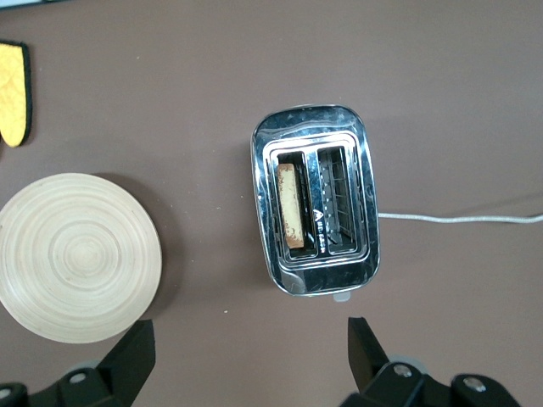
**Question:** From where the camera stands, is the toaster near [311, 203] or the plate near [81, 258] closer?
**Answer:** the toaster

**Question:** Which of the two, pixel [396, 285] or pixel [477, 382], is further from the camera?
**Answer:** pixel [396, 285]

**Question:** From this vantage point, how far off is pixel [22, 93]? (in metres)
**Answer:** 0.577m

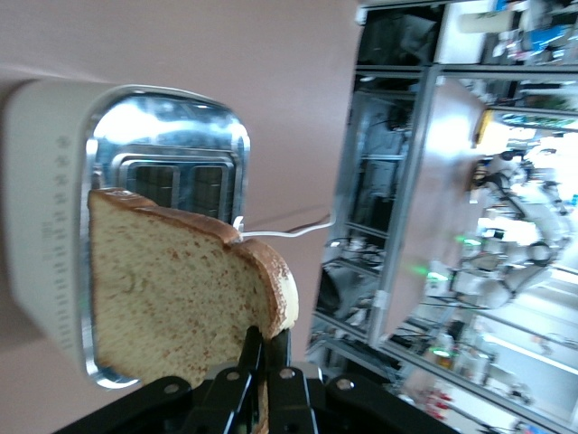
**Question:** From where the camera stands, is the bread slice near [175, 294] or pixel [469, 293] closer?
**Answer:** the bread slice near [175, 294]

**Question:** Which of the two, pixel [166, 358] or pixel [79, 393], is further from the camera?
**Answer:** pixel [79, 393]

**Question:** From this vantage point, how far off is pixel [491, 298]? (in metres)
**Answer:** 1.827m

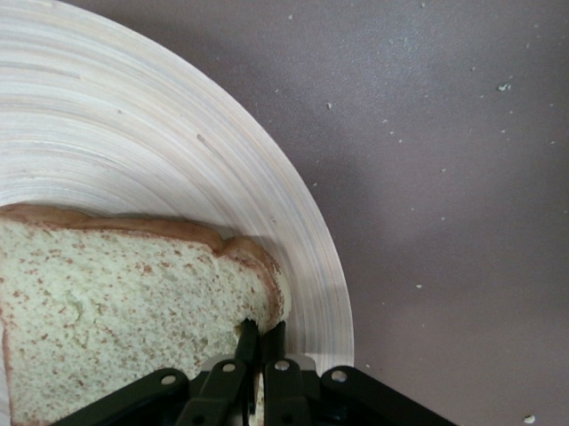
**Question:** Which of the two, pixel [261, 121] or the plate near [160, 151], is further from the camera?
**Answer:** pixel [261, 121]

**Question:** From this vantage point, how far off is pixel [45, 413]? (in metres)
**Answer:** 0.181m

